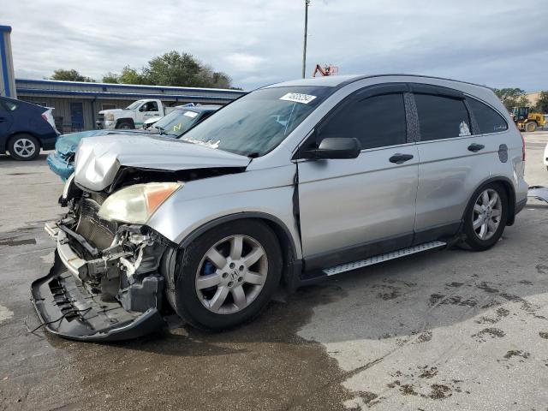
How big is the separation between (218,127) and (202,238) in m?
1.53

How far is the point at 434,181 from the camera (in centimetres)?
425

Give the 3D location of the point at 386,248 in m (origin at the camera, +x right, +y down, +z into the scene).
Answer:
(1.00, 0.38, 4.00)

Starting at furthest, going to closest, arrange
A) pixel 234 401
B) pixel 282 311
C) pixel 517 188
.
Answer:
pixel 517 188, pixel 282 311, pixel 234 401

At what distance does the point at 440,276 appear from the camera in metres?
4.28

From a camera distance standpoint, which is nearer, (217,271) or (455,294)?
(217,271)

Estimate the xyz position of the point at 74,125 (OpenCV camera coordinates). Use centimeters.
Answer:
(-1630, -653, 3688)

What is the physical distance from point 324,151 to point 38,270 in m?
3.07

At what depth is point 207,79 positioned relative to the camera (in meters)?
64.0

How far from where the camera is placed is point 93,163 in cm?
324

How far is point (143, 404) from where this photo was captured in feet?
8.00

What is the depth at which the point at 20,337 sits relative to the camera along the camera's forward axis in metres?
3.11

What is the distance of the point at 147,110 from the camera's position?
25.0 m

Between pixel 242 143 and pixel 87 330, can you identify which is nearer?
pixel 87 330

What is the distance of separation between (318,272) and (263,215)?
2.44 feet

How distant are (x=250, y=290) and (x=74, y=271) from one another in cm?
120

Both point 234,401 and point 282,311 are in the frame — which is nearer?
point 234,401

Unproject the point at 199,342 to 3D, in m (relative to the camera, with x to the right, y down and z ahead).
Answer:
(-0.51, 0.93, 3.08)

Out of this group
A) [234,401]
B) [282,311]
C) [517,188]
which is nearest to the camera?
[234,401]

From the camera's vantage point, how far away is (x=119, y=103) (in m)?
38.9

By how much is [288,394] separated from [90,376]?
118cm

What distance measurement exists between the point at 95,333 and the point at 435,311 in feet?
8.21

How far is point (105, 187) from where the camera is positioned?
10.2ft
